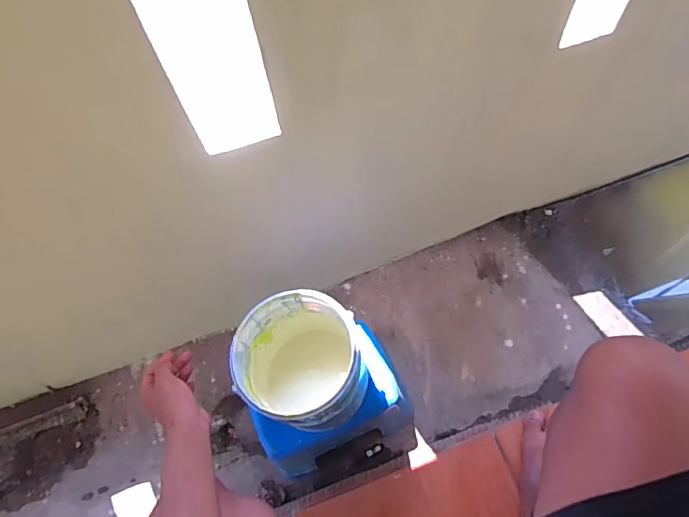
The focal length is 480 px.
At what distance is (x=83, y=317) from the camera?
0.930 m

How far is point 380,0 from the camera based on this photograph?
515 millimetres

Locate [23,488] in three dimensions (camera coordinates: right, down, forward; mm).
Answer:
(-598, 429, 906)

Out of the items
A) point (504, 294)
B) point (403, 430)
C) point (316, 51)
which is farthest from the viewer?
point (504, 294)

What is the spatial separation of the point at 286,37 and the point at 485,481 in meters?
0.765

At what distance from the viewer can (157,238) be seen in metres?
0.943

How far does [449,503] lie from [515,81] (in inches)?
27.57

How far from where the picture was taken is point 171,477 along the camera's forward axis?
55.7cm

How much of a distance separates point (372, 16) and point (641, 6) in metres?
0.516

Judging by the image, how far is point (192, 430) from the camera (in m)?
0.594

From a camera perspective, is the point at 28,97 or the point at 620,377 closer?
the point at 620,377

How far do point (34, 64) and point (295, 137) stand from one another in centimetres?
41.6

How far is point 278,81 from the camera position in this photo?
1.842 ft

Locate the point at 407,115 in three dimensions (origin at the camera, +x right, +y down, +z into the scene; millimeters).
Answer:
(92, -209, 693)

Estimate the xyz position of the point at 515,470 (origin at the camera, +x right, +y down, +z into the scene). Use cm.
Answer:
(29.9, 36.9, 82.9)

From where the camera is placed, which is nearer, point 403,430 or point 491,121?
point 491,121

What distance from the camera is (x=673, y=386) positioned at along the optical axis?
1.390 feet

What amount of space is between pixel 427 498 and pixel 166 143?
799mm

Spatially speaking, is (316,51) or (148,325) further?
(148,325)

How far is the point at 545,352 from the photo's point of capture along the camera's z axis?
0.925m

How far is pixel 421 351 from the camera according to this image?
972 mm

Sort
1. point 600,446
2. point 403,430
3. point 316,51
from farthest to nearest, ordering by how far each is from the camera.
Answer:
point 403,430 > point 316,51 > point 600,446

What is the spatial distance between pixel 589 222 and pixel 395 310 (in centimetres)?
49.3
